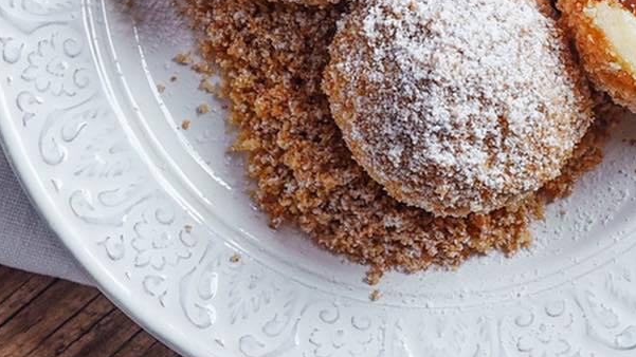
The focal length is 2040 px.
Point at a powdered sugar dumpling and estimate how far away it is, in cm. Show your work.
Pixel: (456, 88)
Edge pixels: (355, 5), (563, 169)
Apparent size = √((563 - 355)² + (169 - 5)²) = 265 px
True size ≈ 5.9 cm
Depth = focal length × true size / apparent size = 2040 × 5.9 / 265 = 45.4 cm
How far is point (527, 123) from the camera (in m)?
0.457
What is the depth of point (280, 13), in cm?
48.8
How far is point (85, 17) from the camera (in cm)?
49.0
